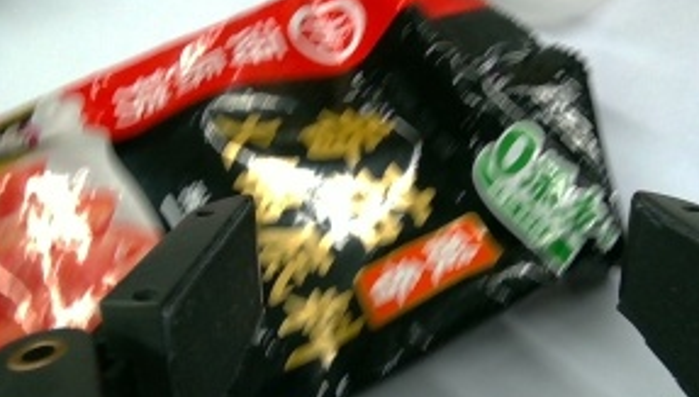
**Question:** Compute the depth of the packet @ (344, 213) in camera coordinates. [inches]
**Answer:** It's roughly 5.4 in from the lens.

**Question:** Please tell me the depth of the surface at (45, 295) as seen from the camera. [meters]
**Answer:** Roughly 0.146 m from the viewpoint.

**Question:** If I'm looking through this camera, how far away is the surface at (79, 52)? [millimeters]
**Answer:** Somewhere near 271 mm.

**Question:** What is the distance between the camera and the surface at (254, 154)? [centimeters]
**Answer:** The depth is 15.4 cm.

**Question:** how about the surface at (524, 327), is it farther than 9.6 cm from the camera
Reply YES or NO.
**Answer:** YES

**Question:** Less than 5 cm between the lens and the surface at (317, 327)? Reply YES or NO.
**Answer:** NO

